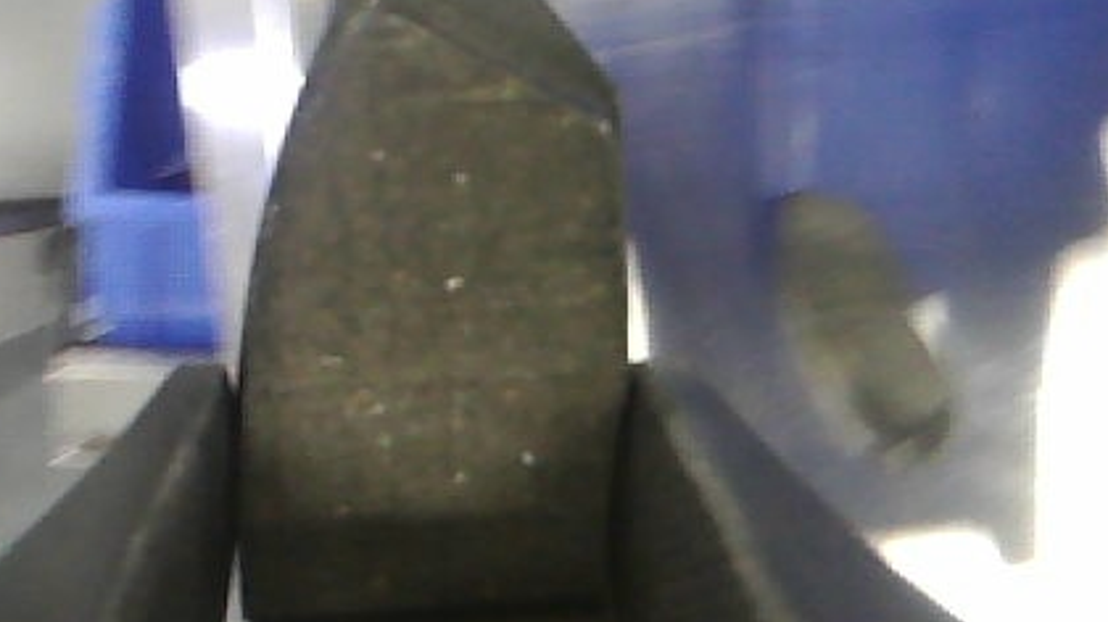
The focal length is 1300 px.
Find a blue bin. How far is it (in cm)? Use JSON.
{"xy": [133, 206], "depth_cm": 85.1}
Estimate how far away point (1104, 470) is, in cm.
38.6
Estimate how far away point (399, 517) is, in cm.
10.7
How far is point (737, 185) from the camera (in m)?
0.48
